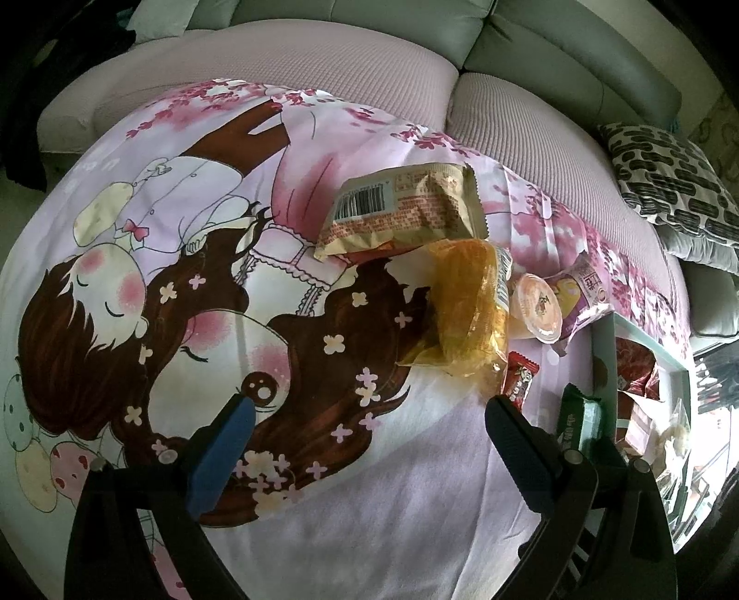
- point (x=406, y=240) vs point (x=439, y=149) closest: point (x=406, y=240)
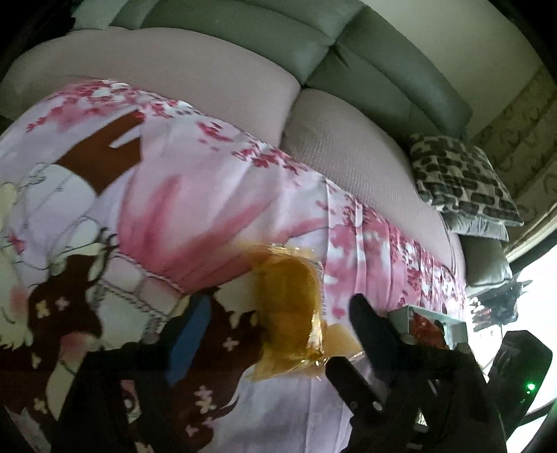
- point (x=315, y=215) vs point (x=438, y=227) closest: point (x=315, y=215)
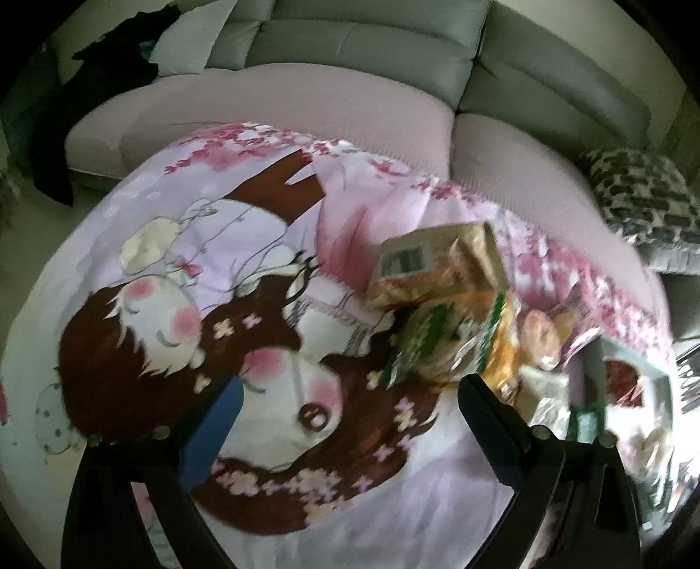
- point (x=272, y=441) vs point (x=523, y=209) closest: point (x=272, y=441)
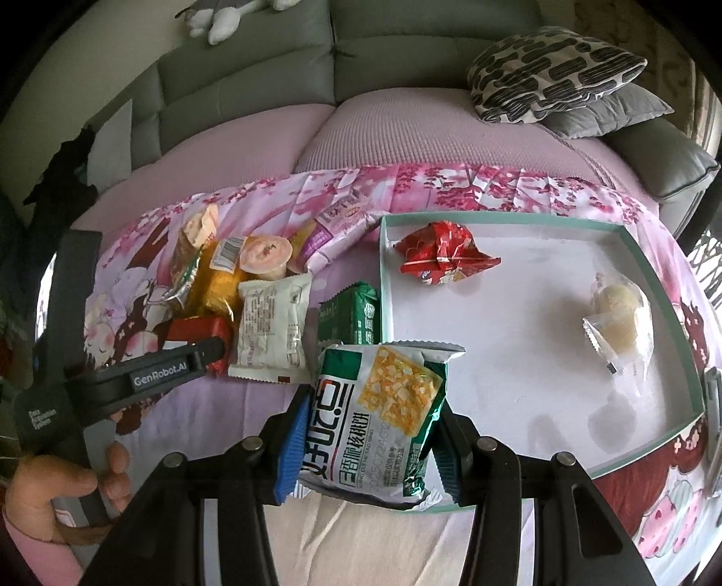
- point (x=241, y=300) vs point (x=320, y=379) closest: point (x=320, y=379)
